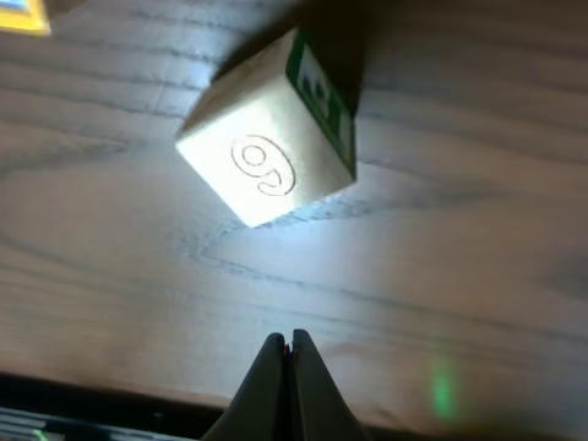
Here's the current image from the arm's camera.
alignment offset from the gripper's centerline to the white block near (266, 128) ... Left 0.1 inches and up 2.2 inches.
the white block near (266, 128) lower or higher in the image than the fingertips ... Higher.
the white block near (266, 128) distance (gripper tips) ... 2.2 inches.
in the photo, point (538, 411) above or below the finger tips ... Below.
